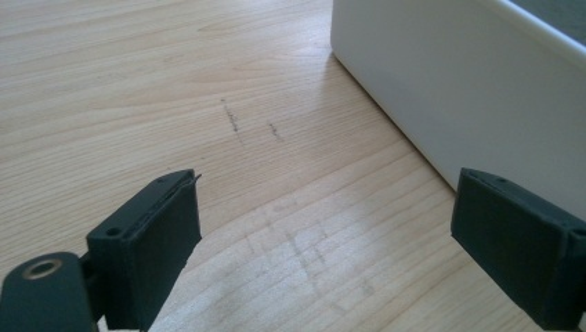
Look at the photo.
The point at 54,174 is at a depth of 6.3 inches.
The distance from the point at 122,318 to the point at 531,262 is 3.6 inches.
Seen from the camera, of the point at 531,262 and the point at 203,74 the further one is the point at 203,74.
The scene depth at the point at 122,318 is 2.5 inches.
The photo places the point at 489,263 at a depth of 3.2 inches.
